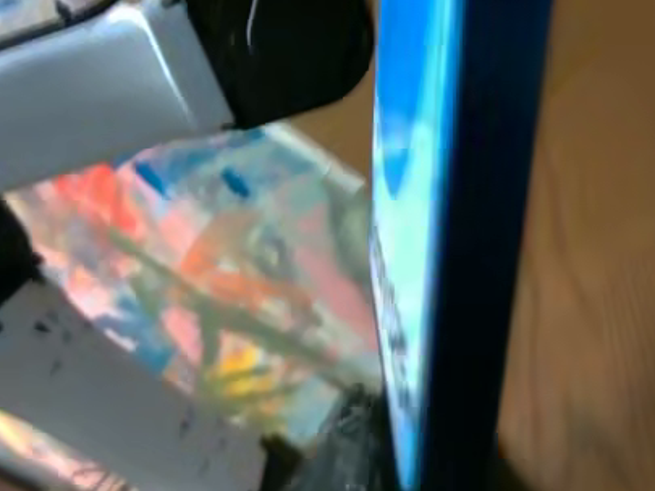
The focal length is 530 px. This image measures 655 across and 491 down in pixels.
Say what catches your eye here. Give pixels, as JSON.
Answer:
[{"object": "phone", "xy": [442, 202]}]

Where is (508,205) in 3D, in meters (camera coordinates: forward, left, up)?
(0.046, -0.016, 0.004)

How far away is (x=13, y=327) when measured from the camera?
0.981 ft

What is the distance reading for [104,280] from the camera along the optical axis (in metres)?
1.205

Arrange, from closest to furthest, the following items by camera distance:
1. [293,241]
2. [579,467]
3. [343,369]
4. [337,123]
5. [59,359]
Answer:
[59,359] < [579,467] < [337,123] < [293,241] < [343,369]

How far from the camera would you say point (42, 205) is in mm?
1101

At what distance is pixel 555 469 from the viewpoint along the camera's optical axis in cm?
35.8

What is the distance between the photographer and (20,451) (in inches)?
59.21

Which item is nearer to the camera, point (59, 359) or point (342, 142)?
point (59, 359)

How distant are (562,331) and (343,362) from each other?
823 millimetres

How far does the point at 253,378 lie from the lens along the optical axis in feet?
4.362

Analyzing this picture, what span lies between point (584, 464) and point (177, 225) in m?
0.874

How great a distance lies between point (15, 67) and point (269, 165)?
0.715m

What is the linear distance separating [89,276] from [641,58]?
1.126 meters

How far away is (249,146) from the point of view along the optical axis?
35.65 inches

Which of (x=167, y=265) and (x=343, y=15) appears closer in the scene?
(x=343, y=15)

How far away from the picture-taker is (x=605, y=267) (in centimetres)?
42.3

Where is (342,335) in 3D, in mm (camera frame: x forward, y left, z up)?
(1154, -35, -194)
